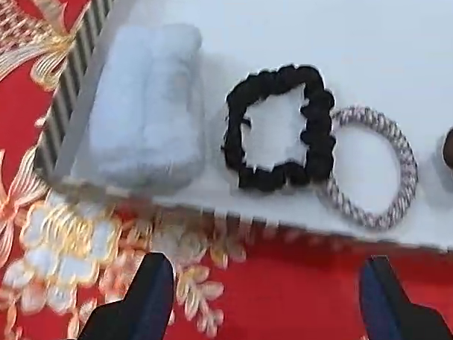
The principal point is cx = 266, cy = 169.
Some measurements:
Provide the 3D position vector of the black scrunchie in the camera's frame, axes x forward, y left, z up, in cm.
22.7, 0.2, 3.6
